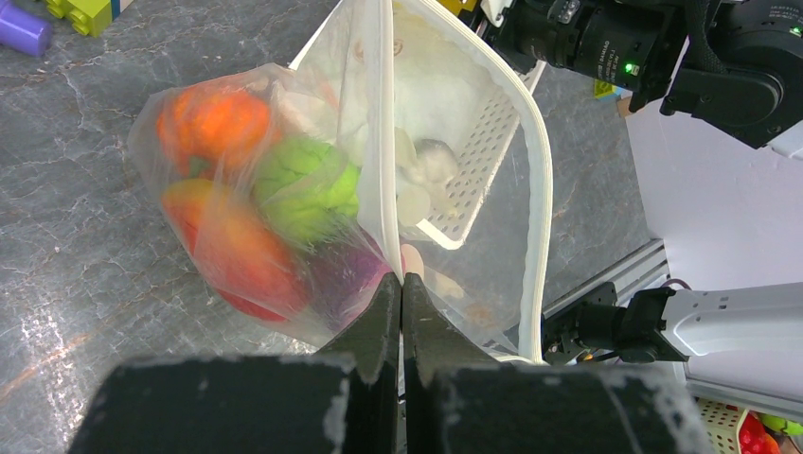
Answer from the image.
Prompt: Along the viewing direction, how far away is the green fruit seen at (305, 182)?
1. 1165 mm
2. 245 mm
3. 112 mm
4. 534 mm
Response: 2. 245 mm

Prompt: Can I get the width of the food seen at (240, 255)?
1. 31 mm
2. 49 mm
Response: 2. 49 mm

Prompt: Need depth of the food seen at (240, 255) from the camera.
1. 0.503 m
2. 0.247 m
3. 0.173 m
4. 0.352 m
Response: 2. 0.247 m

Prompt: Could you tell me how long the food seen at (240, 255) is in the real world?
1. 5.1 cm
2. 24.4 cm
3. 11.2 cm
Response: 3. 11.2 cm

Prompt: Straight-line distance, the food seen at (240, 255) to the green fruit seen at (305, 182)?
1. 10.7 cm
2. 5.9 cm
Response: 2. 5.9 cm

